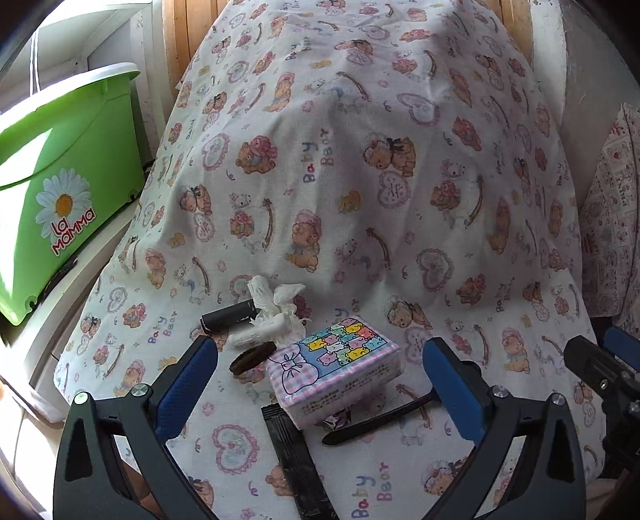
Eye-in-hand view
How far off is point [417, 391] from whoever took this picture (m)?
0.146

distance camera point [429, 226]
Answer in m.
0.175

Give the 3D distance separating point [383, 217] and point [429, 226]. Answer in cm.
3.8

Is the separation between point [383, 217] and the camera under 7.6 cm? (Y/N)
N

